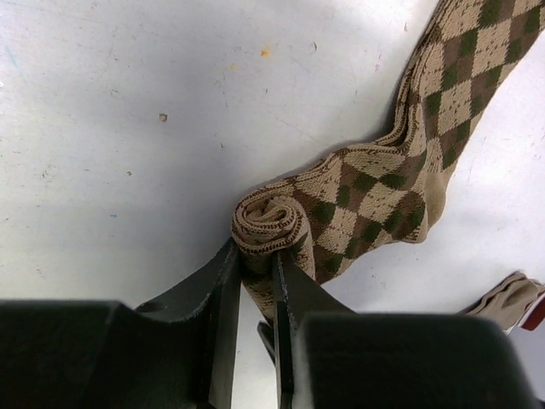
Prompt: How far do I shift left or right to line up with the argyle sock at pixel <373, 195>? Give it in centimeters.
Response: 5.8 to the right

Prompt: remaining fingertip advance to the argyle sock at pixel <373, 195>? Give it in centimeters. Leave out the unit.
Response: 3.2

